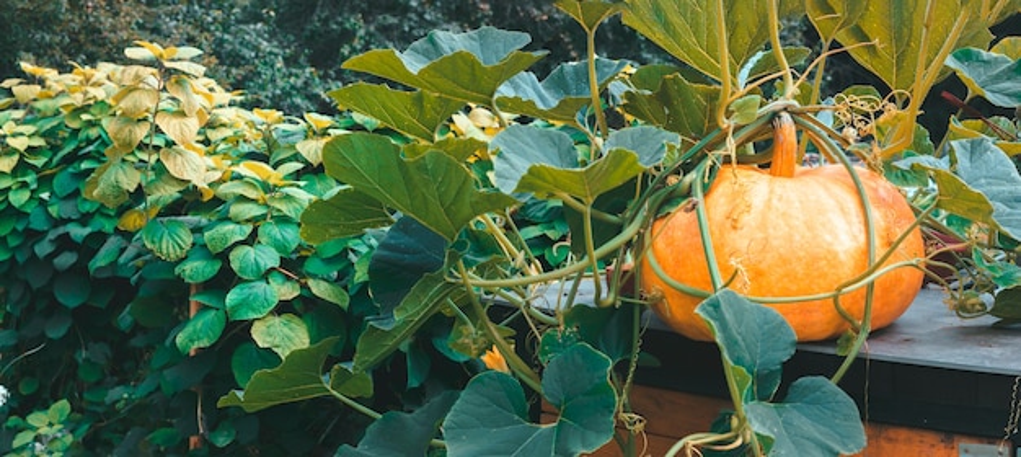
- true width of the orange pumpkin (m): 0.3
